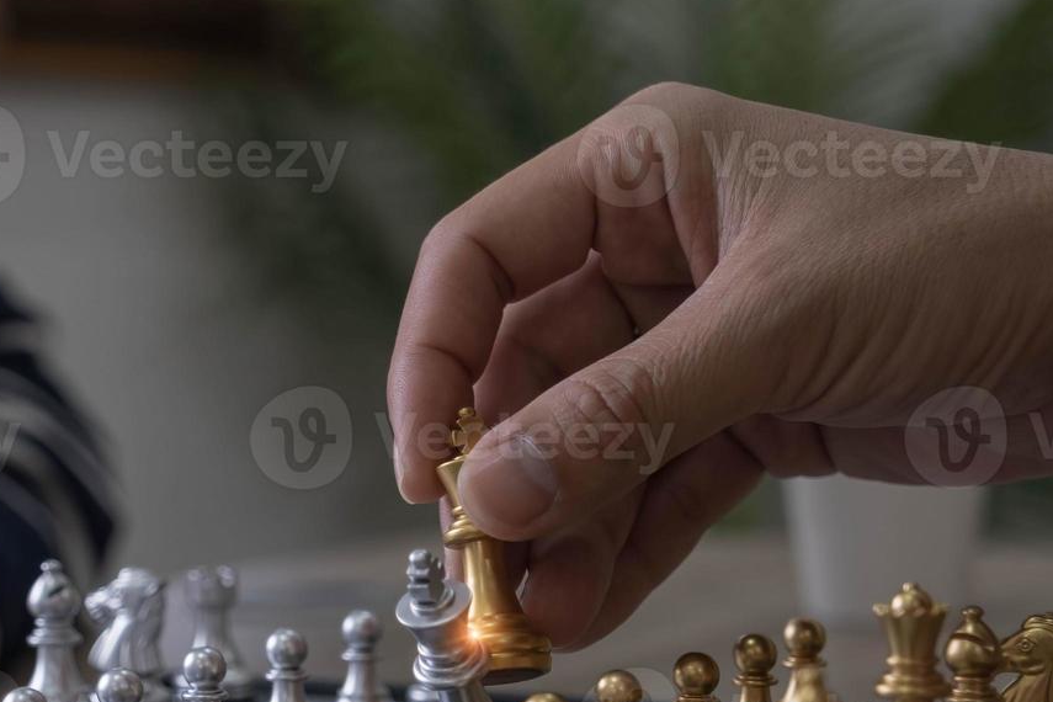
Q1. What does the white planter at (879, 543) measure across? Report lengths in inches. Tell me briefly.
A1. My estimate is 3.0 in.

Q2. What distance separates the white planter at (879, 543) from the camera? Report lengths in inches. Tell me briefly.
A2. I'd estimate 46.5 in.

